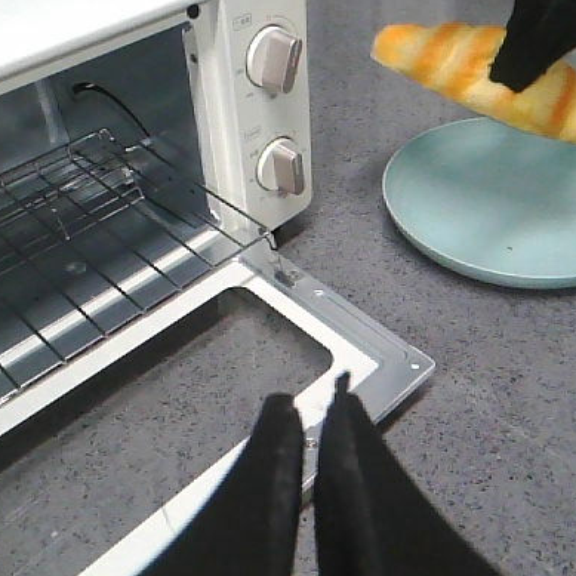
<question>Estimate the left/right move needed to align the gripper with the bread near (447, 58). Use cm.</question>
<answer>8.7 centimeters to the right.</answer>
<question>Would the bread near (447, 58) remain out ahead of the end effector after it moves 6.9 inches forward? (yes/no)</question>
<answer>Yes</answer>
